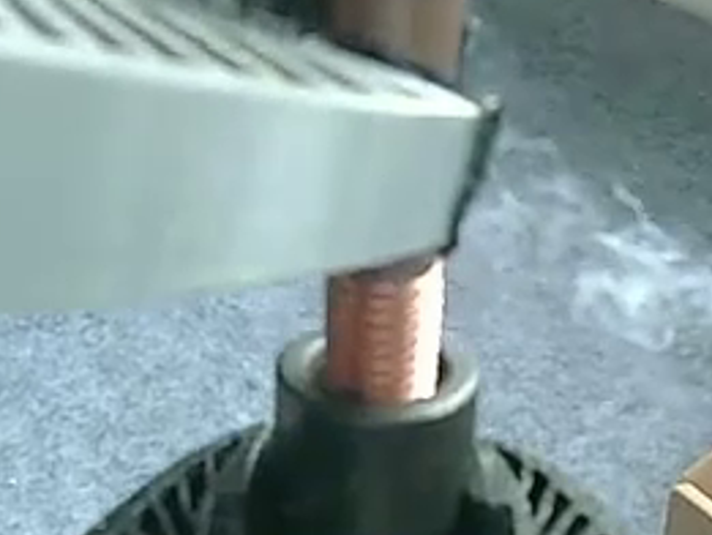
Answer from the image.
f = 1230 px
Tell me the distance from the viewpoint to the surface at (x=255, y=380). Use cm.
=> 41.9
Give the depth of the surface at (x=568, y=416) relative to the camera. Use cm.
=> 39.9
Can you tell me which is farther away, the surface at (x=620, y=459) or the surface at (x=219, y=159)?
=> surface at (x=620, y=459)
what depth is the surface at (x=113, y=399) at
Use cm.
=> 41.5
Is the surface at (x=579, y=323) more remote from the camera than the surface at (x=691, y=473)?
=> Yes.
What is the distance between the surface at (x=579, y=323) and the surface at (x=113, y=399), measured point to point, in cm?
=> 16.3
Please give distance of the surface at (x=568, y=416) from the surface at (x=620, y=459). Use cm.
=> 2.4
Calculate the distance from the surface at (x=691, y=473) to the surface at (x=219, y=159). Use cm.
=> 25.8
